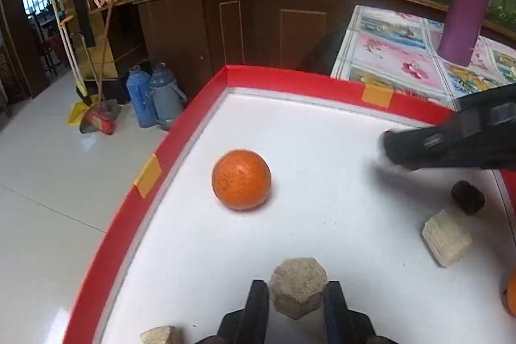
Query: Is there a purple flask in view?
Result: yes
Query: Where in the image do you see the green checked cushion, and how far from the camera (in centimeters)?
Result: No green checked cushion in view, so I can't say.
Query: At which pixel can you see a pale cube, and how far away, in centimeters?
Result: (x=446, y=238), 14.1 centimeters
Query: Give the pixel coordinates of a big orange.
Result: (x=241, y=179)
